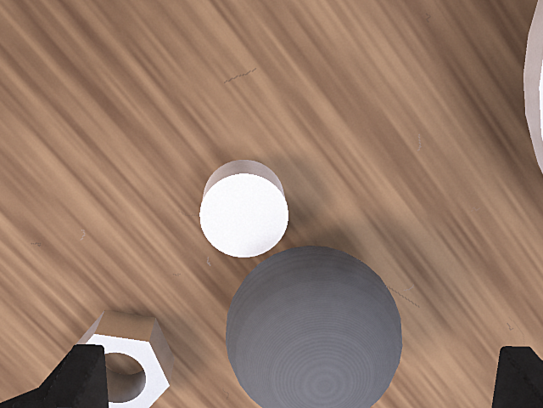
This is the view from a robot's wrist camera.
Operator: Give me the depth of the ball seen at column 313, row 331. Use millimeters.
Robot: 192 millimeters, roughly.
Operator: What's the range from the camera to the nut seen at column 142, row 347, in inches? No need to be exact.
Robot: 9 inches or so.
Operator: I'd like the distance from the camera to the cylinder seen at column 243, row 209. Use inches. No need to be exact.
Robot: The depth is 9 inches.
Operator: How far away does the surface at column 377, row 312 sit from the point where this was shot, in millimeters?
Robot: 201 millimeters from the camera.
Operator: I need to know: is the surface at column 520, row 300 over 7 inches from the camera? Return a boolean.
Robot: true
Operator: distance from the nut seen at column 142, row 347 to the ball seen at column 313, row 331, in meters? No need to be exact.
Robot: Approximately 0.08 meters.
